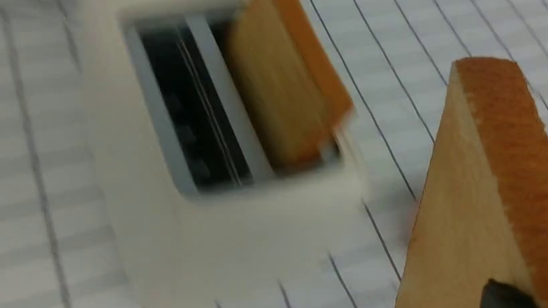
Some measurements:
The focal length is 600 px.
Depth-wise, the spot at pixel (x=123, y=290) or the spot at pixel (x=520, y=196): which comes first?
The closer one is the spot at pixel (x=520, y=196).
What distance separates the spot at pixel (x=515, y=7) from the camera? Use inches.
Maybe 26.7 in.
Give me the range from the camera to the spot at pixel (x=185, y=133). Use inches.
12.5 in from the camera.
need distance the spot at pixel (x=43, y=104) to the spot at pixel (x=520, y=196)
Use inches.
The distance is about 17.7 in.
